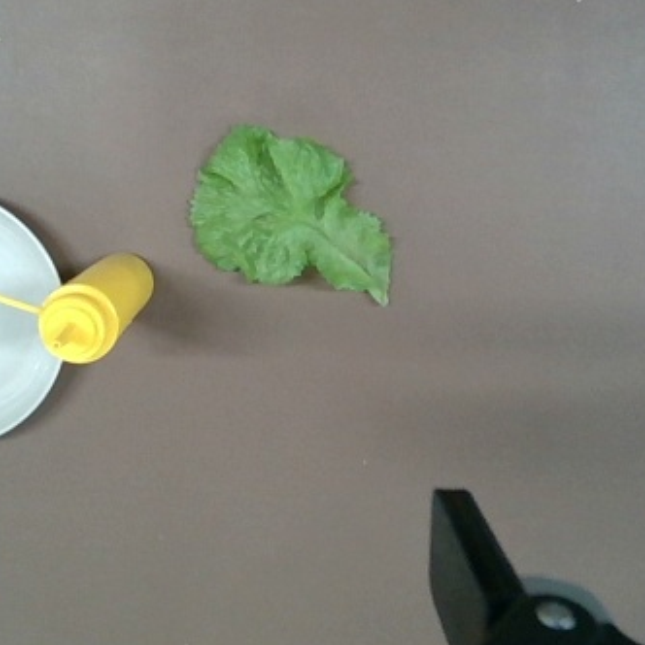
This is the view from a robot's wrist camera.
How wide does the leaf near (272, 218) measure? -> 142mm.
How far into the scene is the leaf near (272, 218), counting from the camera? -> 557mm.
